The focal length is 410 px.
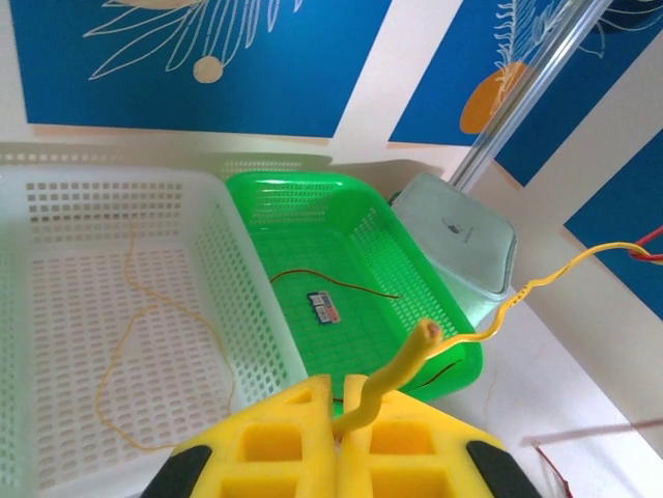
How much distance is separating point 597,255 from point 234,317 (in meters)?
0.669

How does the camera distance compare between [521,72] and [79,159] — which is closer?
[79,159]

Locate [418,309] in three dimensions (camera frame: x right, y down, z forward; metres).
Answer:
(0.123, 0.088, 0.585)

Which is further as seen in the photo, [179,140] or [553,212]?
[553,212]

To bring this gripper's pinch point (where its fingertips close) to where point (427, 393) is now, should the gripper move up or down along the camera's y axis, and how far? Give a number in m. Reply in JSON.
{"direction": "down", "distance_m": 0.121}

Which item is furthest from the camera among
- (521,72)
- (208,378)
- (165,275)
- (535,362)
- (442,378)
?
(521,72)

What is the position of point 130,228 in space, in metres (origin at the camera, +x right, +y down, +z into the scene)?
(-0.259, -0.025, 0.520)

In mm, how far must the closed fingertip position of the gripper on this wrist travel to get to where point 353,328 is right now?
493

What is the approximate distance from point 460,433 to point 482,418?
0.566 metres

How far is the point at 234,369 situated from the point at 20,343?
0.211 meters

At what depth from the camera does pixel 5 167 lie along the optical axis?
42.0 centimetres

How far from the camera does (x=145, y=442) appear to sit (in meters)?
0.385

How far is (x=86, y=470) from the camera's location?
35.5cm

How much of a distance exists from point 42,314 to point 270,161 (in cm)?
37.5

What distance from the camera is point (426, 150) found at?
83.2 cm

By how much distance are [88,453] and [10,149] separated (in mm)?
345

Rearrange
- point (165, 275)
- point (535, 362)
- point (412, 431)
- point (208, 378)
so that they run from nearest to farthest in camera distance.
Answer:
point (412, 431)
point (208, 378)
point (165, 275)
point (535, 362)

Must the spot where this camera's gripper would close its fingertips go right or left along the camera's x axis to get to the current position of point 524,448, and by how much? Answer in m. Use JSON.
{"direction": "right", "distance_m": 0.261}

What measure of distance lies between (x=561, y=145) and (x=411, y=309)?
18.65 inches

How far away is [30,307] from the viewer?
43.1 cm

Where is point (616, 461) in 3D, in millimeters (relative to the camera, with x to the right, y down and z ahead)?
(421, 314, 596)

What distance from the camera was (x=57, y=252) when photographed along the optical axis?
1.585 ft

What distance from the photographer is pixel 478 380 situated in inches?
23.83

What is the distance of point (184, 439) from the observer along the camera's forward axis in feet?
1.313

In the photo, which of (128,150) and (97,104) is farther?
(128,150)

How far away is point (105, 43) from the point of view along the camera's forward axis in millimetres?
424

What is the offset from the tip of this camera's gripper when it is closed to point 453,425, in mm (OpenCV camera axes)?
(19, -4, -24)
